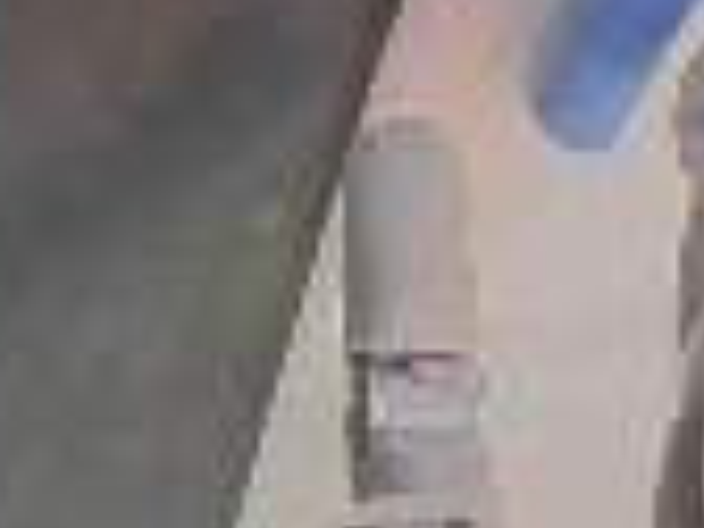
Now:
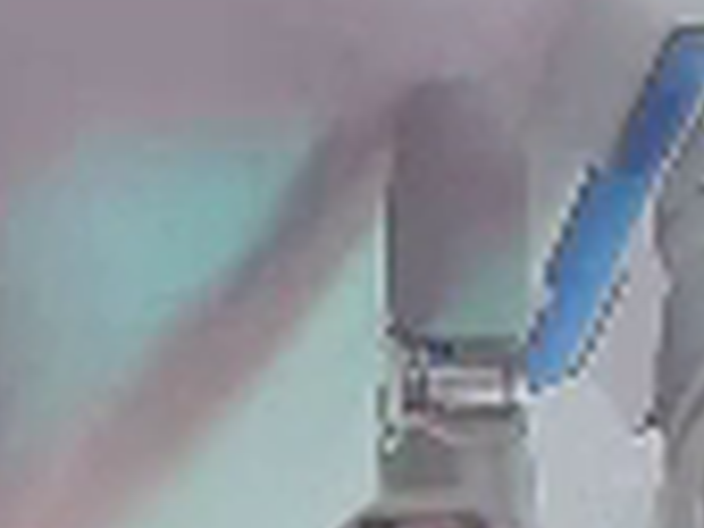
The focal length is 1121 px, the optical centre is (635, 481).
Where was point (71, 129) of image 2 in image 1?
out of view
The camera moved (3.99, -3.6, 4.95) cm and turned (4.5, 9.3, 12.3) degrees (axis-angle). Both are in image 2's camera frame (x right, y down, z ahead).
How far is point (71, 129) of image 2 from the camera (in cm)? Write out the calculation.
Same point in image 1: out of view, so can't triangulate
Estimated depth ≈ 9.1 cm
